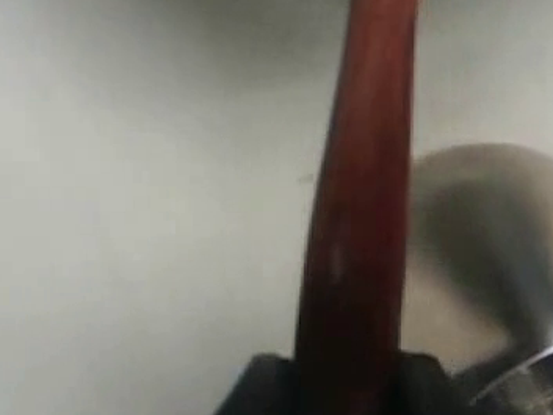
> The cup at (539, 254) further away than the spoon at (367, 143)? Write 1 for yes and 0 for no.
1
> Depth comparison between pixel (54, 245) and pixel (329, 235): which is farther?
pixel (54, 245)
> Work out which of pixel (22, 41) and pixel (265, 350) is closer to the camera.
pixel (22, 41)
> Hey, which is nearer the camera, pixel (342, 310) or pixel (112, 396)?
pixel (342, 310)
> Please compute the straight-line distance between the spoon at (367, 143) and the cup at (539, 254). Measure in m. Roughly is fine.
0.07 metres
